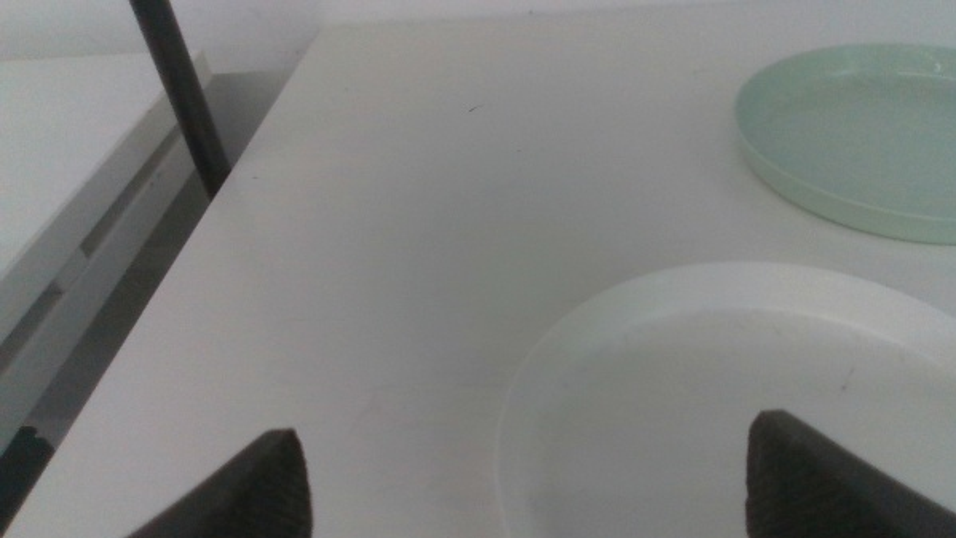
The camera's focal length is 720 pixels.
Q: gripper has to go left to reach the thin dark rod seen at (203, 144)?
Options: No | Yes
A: Yes
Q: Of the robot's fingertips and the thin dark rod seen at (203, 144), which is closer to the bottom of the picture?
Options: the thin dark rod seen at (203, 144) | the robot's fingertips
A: the robot's fingertips
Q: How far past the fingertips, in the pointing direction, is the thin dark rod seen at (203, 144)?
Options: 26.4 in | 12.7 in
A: 12.7 in
